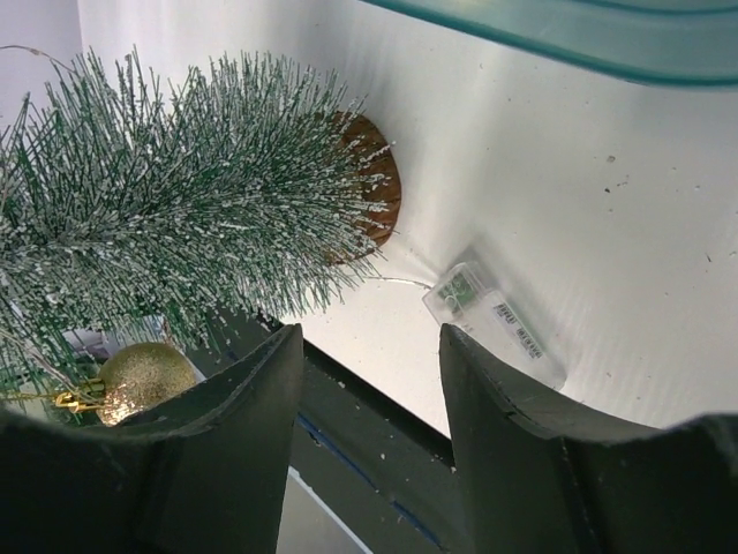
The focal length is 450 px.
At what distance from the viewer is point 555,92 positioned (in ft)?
0.633

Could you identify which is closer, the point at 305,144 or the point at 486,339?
the point at 305,144

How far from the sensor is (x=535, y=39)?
0.114 meters

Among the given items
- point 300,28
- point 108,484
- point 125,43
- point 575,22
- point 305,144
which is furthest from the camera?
point 125,43

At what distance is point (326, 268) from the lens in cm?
23.9

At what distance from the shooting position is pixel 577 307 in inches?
8.03

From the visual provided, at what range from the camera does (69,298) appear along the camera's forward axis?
0.163m

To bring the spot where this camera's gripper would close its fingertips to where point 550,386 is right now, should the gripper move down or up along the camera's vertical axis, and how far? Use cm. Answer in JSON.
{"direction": "down", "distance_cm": 3.4}

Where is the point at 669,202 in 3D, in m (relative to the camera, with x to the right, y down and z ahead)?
(0.113, -0.030, 0.171)

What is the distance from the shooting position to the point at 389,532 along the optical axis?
1.072ft

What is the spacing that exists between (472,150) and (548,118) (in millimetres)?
41

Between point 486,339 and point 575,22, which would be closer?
point 575,22

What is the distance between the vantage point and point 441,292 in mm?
242

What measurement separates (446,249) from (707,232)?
0.389 feet

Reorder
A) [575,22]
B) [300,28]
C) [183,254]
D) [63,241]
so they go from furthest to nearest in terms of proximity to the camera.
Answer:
[300,28]
[183,254]
[63,241]
[575,22]

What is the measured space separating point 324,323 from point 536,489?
28.8 cm

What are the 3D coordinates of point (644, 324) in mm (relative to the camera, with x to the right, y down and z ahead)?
(112, 19, 185)

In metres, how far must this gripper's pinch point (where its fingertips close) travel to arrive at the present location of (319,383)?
0.221

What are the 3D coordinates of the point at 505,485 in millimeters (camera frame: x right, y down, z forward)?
(21, 34, 73)

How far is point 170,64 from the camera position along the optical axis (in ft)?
1.440

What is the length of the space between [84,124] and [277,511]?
0.534 feet

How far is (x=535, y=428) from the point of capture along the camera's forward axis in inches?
2.55

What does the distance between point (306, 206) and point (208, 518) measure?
0.155m

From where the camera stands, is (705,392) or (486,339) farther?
(486,339)

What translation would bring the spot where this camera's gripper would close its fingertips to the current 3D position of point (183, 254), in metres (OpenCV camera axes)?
(-0.076, -0.027, 0.032)

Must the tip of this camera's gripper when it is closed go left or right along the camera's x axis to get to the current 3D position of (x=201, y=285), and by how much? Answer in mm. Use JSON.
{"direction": "left", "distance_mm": 71}

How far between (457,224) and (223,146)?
123mm
